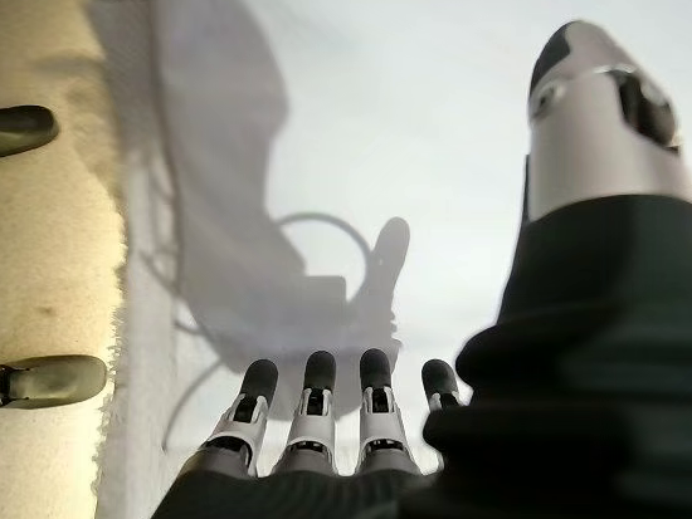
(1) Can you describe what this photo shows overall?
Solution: A robotic hand with metallic segments and dark fingertips reaches over a plain white surface, where grey shadows are cast. Along the left side is a tan strip, with two more dark rounded tips poking in from the edge.
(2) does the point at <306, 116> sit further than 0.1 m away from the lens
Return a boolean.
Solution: True
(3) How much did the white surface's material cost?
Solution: The photo can't tell that.
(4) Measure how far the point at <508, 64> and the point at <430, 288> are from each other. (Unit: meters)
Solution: 0.154
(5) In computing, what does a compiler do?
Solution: It translates source code written by a programmer into another form, usually machine code, that a computer can run.
